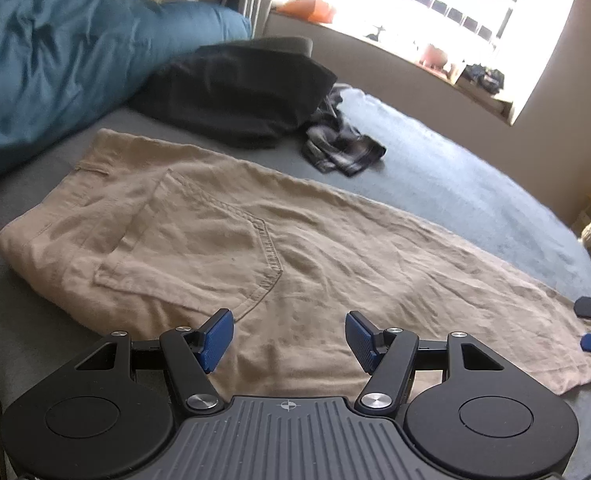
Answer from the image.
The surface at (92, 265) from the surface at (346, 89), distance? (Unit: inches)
30.6 in.
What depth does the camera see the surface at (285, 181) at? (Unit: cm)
31.9 cm.
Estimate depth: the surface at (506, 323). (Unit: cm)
27.8 cm.
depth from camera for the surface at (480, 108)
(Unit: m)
1.188 m.
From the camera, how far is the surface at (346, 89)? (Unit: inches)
29.5 in.
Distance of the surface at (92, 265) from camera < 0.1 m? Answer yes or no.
No.
